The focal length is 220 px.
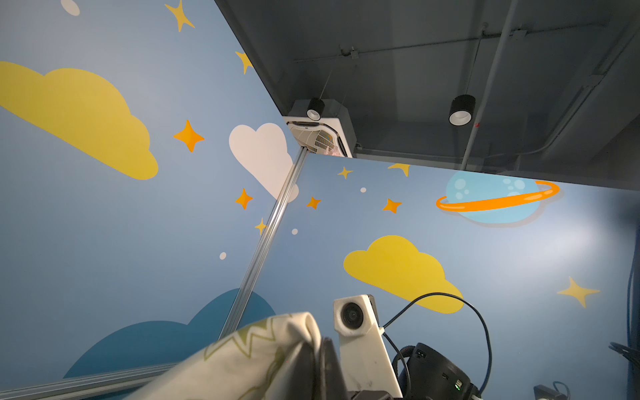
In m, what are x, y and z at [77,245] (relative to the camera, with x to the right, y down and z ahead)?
(-0.455, 0.043, 0.426)

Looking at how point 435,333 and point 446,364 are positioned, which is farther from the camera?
point 435,333

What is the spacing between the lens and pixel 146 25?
17.19 inches

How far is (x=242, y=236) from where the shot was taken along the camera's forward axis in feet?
2.563

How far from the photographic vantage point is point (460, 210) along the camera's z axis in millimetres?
692

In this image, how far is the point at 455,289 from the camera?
2.067ft

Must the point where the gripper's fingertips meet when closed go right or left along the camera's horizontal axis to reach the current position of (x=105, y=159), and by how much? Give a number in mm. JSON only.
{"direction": "left", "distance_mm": 406}

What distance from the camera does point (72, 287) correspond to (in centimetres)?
43.3

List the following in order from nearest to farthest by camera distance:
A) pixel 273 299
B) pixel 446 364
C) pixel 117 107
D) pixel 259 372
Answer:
pixel 259 372 → pixel 446 364 → pixel 117 107 → pixel 273 299

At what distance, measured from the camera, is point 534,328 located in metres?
0.546

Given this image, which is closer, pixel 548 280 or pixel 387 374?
pixel 387 374

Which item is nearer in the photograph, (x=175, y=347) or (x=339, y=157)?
(x=175, y=347)

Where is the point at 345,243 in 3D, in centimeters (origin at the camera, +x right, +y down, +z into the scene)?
(10.5, 7.7, 77.9)

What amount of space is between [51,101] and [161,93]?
6.74 inches

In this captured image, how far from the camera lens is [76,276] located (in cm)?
43.6

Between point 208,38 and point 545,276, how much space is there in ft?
3.303

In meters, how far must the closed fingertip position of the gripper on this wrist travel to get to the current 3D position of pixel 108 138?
0.555

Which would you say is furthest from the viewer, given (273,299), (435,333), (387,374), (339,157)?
(339,157)

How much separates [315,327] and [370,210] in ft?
2.363

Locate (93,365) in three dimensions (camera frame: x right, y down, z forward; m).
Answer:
(-0.491, 0.297, 0.490)

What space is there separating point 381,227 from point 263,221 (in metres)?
0.435

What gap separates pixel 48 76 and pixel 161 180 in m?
0.220

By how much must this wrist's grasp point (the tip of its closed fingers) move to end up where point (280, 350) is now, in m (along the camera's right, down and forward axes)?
(-0.014, 0.003, 0.005)

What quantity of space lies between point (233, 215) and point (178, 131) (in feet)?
0.898

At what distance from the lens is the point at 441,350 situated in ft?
1.944

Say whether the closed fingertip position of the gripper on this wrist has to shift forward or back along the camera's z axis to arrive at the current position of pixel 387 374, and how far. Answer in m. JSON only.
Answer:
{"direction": "forward", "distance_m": 0.094}

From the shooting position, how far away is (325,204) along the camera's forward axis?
0.854 m
